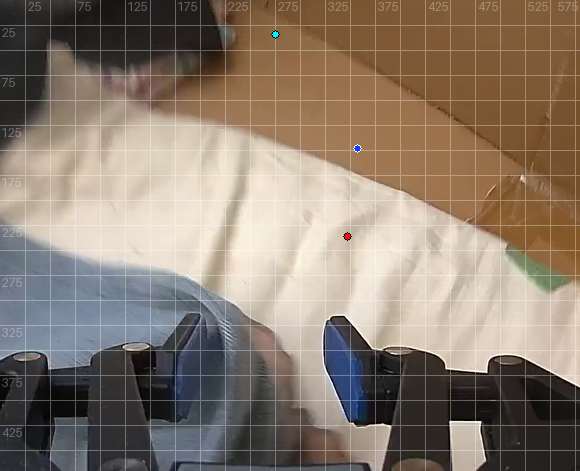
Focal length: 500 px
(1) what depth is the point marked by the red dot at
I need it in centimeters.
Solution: 27.5
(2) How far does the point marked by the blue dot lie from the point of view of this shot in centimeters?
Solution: 33.7
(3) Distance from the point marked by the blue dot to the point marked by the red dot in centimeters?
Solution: 8.7
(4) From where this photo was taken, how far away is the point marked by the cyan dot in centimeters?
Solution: 42.3
